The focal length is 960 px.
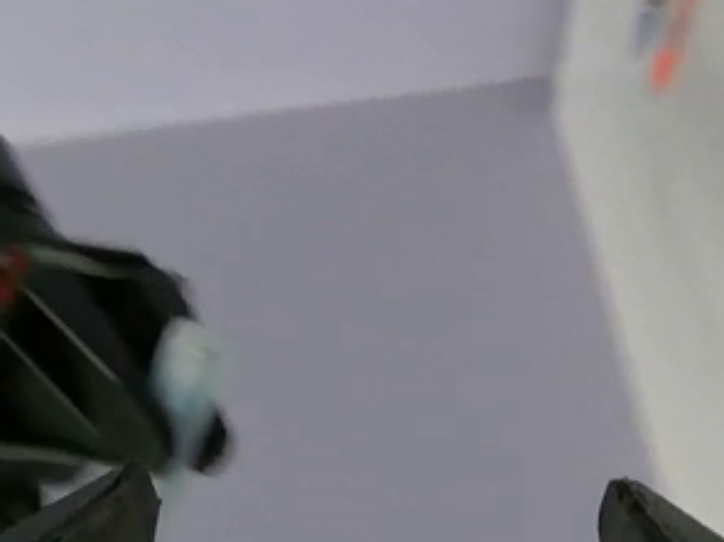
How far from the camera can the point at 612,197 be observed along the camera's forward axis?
812mm

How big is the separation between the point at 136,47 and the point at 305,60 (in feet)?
0.510

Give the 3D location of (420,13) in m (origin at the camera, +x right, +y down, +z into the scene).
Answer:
(0.056, -0.236, 0.918)

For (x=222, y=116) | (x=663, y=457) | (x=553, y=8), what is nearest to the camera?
(x=663, y=457)

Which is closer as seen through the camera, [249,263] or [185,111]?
[249,263]

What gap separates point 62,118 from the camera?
3.199 feet

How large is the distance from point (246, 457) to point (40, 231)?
46.3 cm

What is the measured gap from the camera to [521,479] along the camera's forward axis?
77.7 centimetres

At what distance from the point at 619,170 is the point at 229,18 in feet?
1.232

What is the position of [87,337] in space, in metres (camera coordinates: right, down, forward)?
(-0.085, 0.021, 0.303)

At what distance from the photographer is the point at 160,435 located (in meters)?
0.285

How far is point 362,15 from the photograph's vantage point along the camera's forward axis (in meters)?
0.913

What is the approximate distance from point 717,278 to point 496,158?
1.255 feet

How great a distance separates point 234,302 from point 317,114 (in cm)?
23.0

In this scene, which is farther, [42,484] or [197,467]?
[42,484]

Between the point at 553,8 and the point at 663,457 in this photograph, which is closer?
the point at 663,457

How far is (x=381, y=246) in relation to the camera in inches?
35.77

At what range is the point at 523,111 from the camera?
98.8 centimetres

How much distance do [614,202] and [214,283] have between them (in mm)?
364

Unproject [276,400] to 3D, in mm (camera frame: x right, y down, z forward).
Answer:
(-73, 113, 827)

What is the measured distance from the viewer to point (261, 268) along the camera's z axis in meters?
0.901

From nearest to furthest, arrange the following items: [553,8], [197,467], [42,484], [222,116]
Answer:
[197,467]
[42,484]
[553,8]
[222,116]

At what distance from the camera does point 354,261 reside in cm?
90.1
